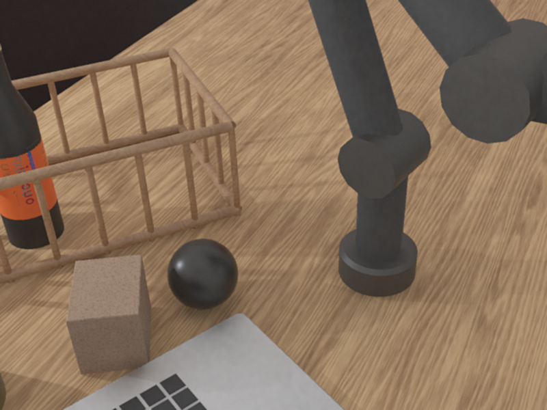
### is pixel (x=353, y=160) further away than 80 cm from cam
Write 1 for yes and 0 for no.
0

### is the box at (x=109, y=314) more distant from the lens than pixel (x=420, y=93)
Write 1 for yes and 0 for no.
0

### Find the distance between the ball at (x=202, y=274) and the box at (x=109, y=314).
9 cm

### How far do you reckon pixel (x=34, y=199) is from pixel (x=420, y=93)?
55 cm

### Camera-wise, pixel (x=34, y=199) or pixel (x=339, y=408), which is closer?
pixel (x=339, y=408)

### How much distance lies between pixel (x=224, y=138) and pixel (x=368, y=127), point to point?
36 cm

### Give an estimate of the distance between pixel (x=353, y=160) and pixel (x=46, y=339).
33 cm

